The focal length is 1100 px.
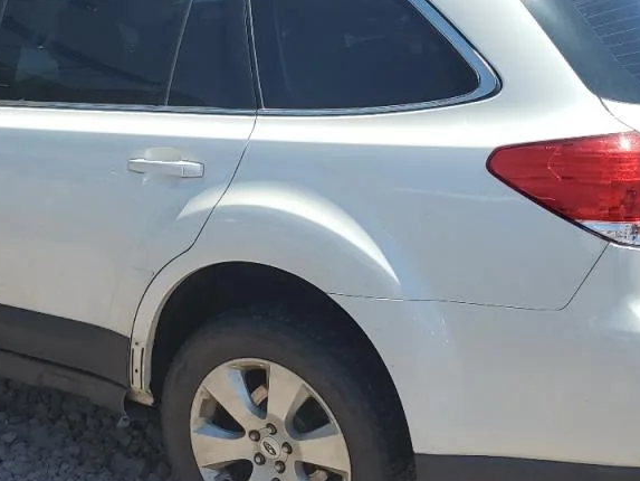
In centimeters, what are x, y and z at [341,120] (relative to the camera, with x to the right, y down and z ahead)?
(5, -31, 283)

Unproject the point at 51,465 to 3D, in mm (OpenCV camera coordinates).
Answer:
(-910, 765, 3688)

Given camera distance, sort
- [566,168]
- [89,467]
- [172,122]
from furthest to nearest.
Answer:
[89,467], [172,122], [566,168]

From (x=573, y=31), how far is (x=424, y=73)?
37cm

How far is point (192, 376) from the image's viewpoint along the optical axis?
306cm

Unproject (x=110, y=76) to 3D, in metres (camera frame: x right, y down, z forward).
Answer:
(-0.63, -0.49, 3.26)

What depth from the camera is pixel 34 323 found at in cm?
339

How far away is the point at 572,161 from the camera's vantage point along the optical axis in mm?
2551

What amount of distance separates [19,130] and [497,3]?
1.50 m

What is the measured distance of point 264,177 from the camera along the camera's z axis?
2.87 metres

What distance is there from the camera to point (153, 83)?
3176mm

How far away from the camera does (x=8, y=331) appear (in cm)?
347

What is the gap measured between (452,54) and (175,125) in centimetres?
80

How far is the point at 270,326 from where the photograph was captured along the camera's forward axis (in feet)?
9.48

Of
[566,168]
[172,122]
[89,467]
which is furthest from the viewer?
[89,467]

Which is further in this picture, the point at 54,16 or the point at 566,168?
the point at 54,16

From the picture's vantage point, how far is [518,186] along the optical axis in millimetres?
2571

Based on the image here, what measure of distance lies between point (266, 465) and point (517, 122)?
1.14 meters

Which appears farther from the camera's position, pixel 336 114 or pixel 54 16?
pixel 54 16

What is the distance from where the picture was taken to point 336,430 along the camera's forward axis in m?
2.86

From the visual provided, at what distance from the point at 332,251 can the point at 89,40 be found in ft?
3.74

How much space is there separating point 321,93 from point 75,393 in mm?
1242
